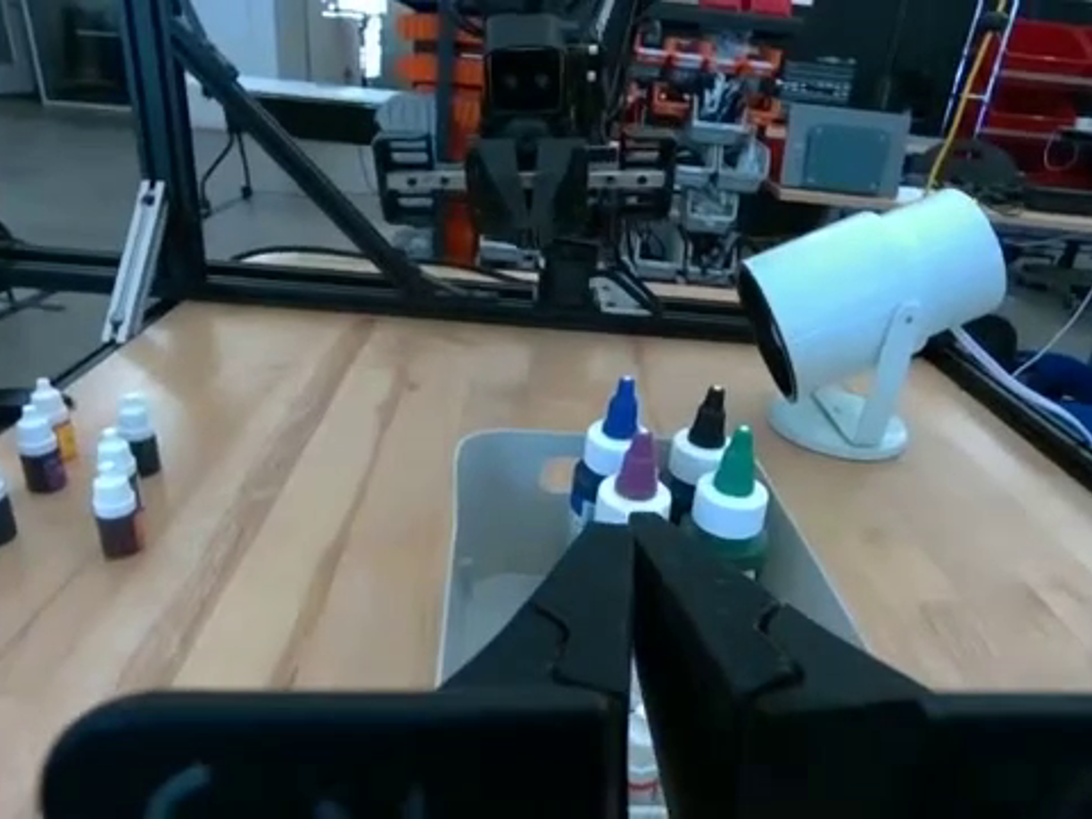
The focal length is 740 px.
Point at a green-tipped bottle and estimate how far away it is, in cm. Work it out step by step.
Location: (731, 497)
Edges: (695, 499), (768, 502)
Size in pixels = sqrt((768 - 695)^2 + (502 - 499)^2) = 73 px
Actual size: about 2.7 cm
Depth = focal length * actual size / size in pixels = 740 * 2.7 / 73 = 27.4 cm
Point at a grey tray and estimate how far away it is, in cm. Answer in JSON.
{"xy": [510, 526], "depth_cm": 35.7}
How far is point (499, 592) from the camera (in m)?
0.357
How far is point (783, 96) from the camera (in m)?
2.128
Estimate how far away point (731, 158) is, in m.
2.120
